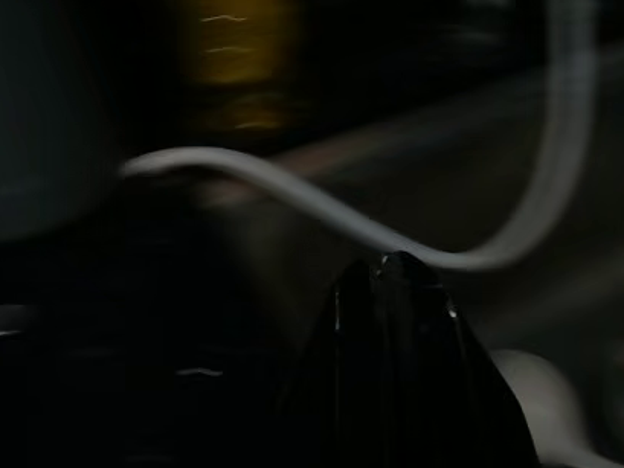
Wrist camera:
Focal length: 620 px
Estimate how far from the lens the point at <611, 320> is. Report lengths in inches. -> roughly 19.8in
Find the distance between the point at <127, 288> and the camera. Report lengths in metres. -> roughly 0.282m
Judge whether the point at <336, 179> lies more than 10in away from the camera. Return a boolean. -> true
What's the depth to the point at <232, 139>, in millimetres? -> roughly 397mm
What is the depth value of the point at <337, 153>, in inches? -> roughly 15.7in
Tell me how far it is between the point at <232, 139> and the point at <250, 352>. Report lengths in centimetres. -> roughly 19.1cm
